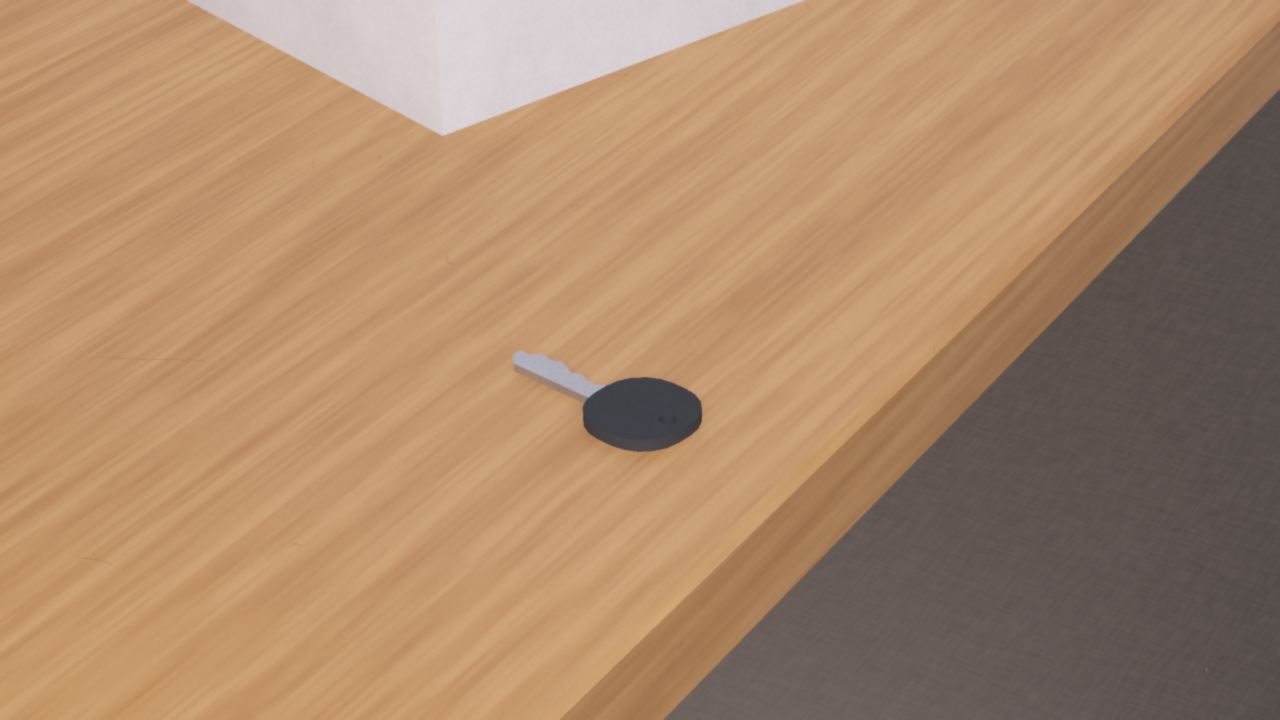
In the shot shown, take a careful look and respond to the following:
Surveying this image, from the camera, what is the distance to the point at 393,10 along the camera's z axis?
733 mm

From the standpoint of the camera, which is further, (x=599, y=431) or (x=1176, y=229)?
(x=1176, y=229)

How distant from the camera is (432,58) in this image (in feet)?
2.383

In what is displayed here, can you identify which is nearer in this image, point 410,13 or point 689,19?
point 410,13

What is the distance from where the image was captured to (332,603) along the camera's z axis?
0.546 meters

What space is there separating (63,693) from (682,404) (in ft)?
0.526

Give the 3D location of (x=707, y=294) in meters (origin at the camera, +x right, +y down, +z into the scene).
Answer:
(0.017, -0.016, 0.656)

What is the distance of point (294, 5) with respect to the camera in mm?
773

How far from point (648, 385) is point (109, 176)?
189mm

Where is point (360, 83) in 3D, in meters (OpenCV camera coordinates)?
(-0.081, -0.080, 0.760)

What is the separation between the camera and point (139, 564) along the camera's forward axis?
0.559 metres

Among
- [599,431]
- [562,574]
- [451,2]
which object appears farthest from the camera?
[451,2]

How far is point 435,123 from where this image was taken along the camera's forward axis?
0.737 m

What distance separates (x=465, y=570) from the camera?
1.822 ft

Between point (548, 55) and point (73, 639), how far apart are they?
0.900ft

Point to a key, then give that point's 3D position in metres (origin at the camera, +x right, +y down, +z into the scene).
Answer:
(622, 405), at (-0.004, 0.011, 0.605)

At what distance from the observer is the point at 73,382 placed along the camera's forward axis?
62.4cm

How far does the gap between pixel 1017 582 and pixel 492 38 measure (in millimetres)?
1101
